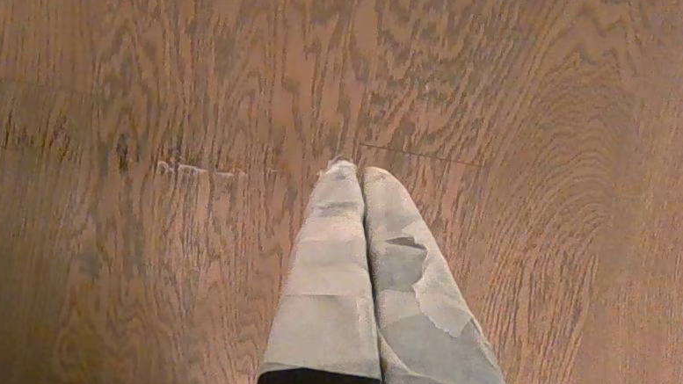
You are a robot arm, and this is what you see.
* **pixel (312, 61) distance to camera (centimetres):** 57.2
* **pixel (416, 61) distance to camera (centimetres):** 58.3
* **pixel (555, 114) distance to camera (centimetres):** 60.1
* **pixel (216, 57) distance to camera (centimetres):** 56.2
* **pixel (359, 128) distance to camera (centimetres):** 58.1
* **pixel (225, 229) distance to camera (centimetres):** 57.1
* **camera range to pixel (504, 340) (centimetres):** 60.6
